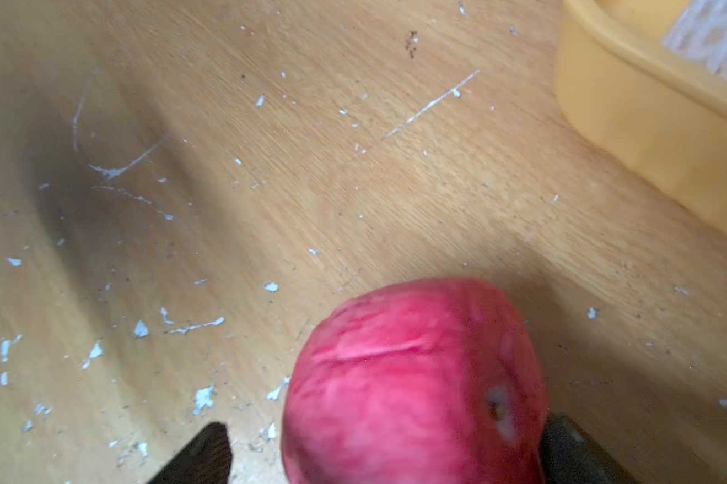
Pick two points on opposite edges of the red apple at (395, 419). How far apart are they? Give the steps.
Real size ~ 6.6 cm
Edge pixels: (282, 419), (547, 419)
Size in the image = 547 - 282 = 265 px
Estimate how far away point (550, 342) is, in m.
0.143
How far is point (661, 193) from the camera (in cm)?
15.3
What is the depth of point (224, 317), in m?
0.176
